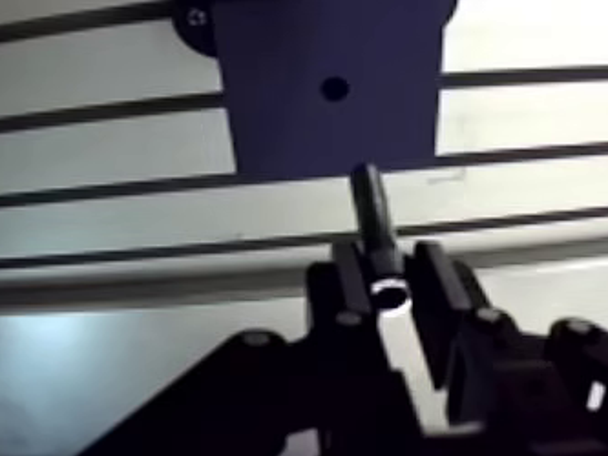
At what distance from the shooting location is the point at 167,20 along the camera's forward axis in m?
0.286

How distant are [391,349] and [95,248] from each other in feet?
0.671

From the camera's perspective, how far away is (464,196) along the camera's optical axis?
0.373 m

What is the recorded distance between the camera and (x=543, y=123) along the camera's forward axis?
340mm

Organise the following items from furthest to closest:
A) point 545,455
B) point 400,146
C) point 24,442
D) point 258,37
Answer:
point 24,442 → point 400,146 → point 258,37 → point 545,455

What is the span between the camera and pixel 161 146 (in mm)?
335

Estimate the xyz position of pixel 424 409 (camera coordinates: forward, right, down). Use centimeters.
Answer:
(52.5, 9.4, 14.0)

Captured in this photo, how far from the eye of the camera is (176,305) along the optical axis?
15.96 inches

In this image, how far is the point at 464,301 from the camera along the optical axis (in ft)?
0.485

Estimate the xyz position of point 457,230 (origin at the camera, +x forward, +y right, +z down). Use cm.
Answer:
(39.6, 8.8, 0.2)

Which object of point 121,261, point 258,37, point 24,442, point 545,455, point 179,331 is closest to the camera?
point 545,455

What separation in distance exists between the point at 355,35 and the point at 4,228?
24.5 centimetres

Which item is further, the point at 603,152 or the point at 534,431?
the point at 603,152

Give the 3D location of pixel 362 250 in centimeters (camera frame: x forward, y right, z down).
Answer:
(17.4, 1.5, 0.6)

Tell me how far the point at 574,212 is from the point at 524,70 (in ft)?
0.369

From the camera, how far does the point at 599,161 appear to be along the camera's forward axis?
36.2 cm

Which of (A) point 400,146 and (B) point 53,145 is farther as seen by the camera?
(B) point 53,145

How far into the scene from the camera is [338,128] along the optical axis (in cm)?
24.4

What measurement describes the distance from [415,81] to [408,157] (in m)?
0.034

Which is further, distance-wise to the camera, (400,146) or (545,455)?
(400,146)

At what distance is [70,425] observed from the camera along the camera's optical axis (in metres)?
0.510

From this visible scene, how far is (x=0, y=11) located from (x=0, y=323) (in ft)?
0.704

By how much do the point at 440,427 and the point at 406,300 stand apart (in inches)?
15.90
